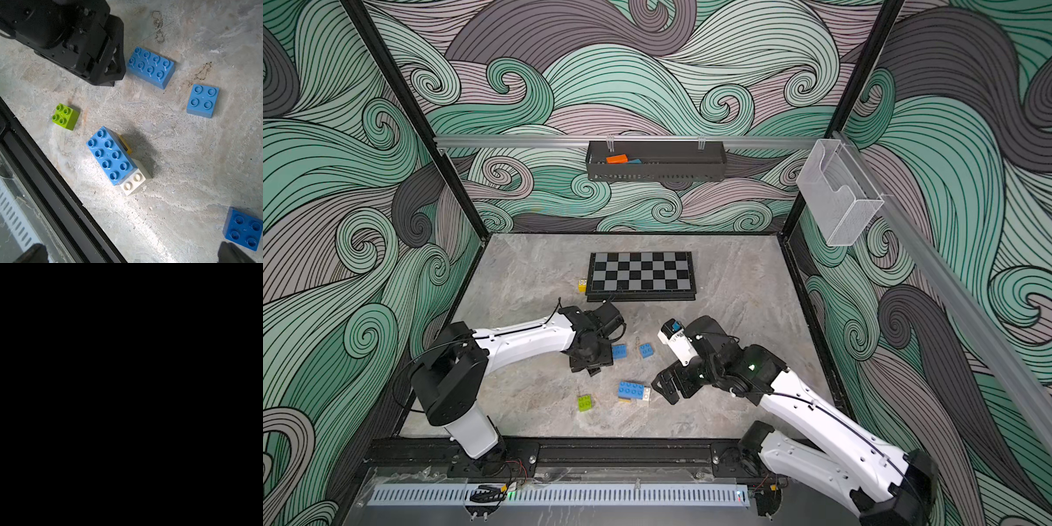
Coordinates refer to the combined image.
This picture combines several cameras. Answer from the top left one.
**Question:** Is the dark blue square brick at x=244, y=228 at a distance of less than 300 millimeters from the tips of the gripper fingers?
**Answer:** Yes.

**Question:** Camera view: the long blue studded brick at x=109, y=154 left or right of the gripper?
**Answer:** Left.

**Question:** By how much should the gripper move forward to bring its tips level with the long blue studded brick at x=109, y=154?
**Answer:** 0.127 meters.

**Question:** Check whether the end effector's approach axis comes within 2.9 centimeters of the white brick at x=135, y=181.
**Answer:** No.

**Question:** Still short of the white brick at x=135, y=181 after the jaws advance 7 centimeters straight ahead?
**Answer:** Yes.

